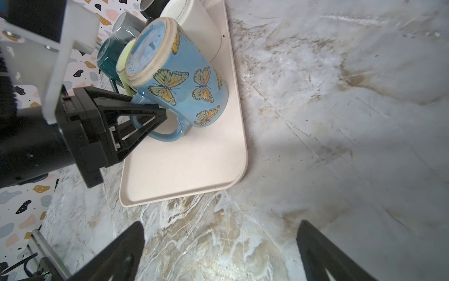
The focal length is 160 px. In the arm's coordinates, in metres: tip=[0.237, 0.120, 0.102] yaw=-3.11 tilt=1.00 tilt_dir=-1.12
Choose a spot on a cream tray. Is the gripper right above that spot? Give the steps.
Cream tray: pixel (184, 170)
Where the gripper would land: (268, 223)
Gap right in the picture ≈ -0.124 m
Gap up in the picture ≈ 0.065 m
Picture right, in the arm's axes = (cos(yaw), sin(yaw)) = (cos(-3.11), sin(-3.11)) = (-1.000, -0.032)
Picture up, in the arm's axes = (-sin(yaw), cos(yaw)) = (0.032, -1.000)
Move = gap right × picture right + gap up × picture up = -0.124 × (-1.000, -0.032) + 0.065 × (0.032, -1.000) = (0.126, -0.061) m
Goal = tip + move = (0.237, 0.120) + (0.126, -0.061) = (0.363, 0.059) m
Length of the move = √(0.126² + (-0.061)²) = 0.140 m
Lined up (within 0.02 m)? 0.140 ≥ 0.02, so no
